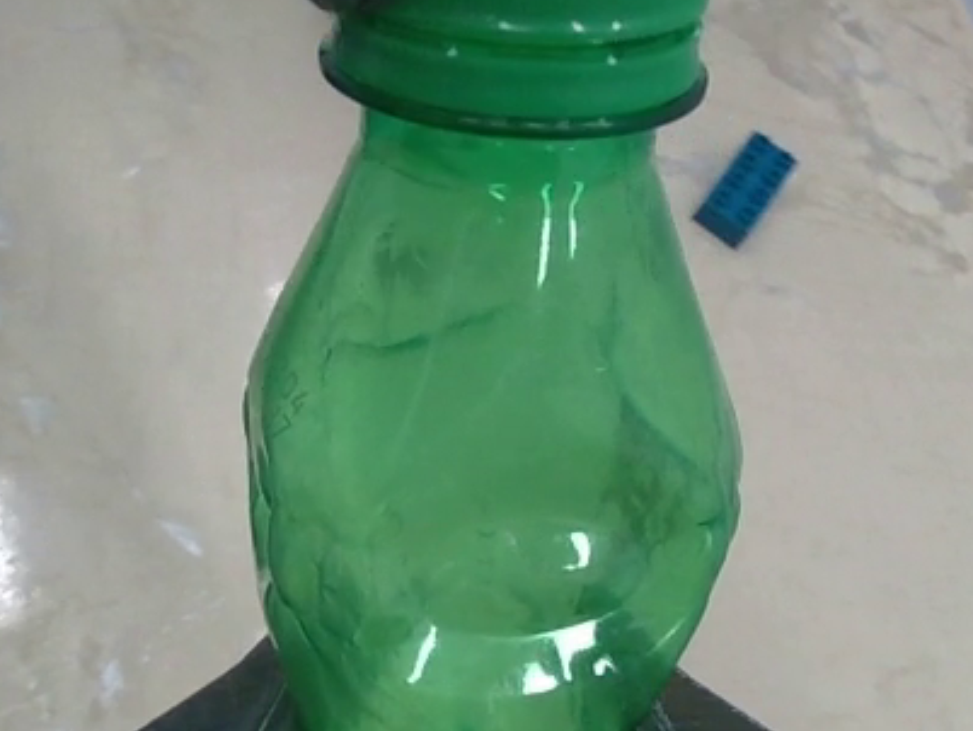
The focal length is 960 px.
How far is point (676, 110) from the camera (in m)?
0.080
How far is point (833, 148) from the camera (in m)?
0.579
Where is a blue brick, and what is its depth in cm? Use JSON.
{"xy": [761, 168], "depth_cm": 53.8}
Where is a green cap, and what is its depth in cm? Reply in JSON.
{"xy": [540, 18], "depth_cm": 6.9}
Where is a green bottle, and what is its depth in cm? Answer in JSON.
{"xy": [492, 429], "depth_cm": 8.5}
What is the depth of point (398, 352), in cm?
8.5
